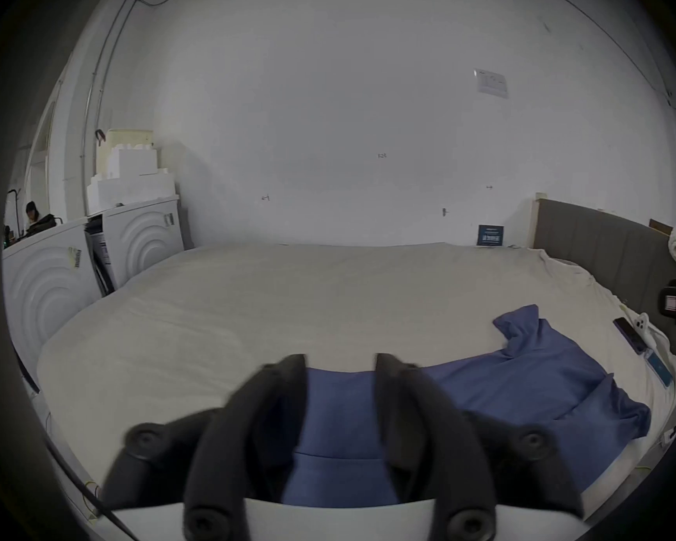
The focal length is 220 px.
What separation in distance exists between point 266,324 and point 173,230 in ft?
3.61

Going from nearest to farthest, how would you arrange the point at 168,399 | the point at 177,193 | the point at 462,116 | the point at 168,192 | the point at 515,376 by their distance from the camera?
1. the point at 168,399
2. the point at 515,376
3. the point at 462,116
4. the point at 168,192
5. the point at 177,193

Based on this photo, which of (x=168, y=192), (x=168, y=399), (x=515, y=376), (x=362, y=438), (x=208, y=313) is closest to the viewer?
(x=362, y=438)

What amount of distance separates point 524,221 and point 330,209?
1170 millimetres

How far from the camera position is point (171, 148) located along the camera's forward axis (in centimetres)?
110.1

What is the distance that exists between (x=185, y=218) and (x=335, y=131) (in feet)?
3.77

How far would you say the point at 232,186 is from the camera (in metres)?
1.16

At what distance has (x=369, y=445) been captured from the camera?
23.2cm

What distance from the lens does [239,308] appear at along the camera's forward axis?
0.55m

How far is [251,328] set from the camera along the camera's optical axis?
1.555 feet

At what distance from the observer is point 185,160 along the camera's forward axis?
3.692 ft

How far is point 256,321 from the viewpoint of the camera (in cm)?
49.7

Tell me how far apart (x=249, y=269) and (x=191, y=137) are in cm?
109.9

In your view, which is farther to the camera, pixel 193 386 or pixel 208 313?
pixel 208 313

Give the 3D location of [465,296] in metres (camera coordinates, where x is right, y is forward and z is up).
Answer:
(0.368, 0.568, -0.077)

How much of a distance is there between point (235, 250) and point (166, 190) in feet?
2.18

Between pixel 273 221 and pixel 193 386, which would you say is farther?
pixel 273 221

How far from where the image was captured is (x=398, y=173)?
1025 mm

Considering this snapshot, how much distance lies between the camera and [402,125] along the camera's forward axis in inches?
36.45

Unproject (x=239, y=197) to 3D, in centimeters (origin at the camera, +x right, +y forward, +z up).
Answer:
(-58.8, 117.8, 42.8)

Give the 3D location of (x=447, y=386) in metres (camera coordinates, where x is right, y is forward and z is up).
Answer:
(0.181, 0.308, -0.196)

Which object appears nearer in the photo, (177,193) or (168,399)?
(168,399)

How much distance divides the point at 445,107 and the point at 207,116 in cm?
140.3
